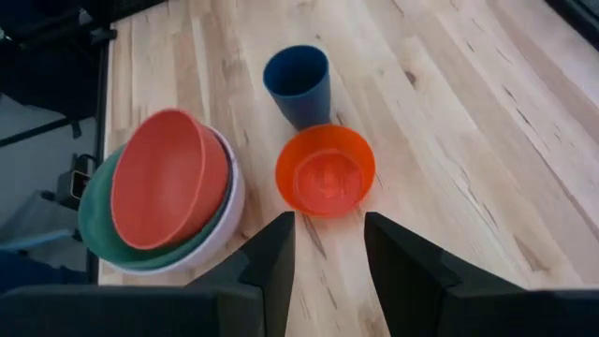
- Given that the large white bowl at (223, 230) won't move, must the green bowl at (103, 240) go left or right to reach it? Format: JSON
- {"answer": "right"}
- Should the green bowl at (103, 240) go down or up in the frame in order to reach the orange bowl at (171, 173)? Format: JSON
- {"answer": "up"}
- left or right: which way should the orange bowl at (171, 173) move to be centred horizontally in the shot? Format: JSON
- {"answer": "right"}
